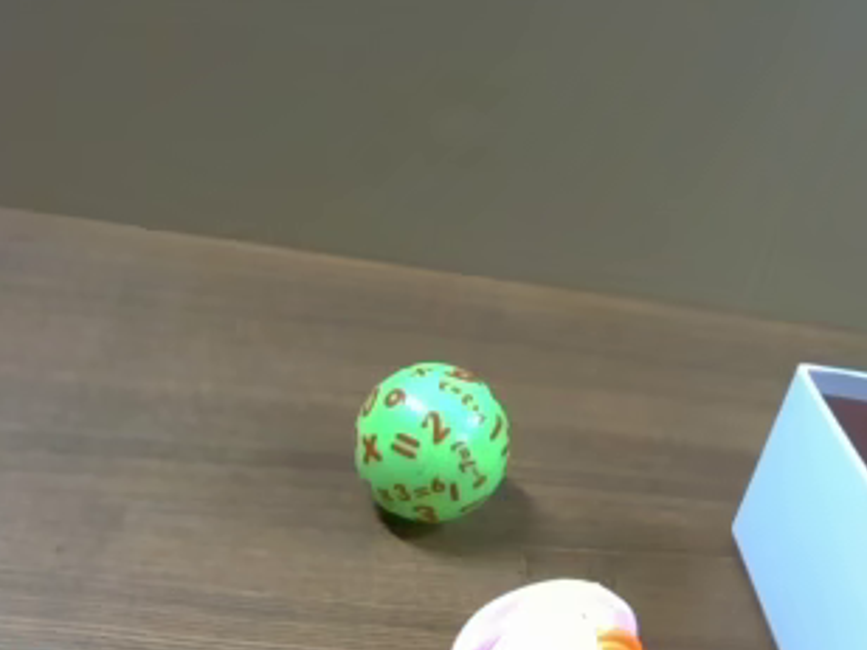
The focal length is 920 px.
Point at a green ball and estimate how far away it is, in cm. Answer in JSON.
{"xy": [434, 434], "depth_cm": 35.2}
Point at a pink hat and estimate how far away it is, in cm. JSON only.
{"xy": [567, 592], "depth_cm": 29.7}
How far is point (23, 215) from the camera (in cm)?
55.8
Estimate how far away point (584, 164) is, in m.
0.586
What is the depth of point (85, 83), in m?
0.531
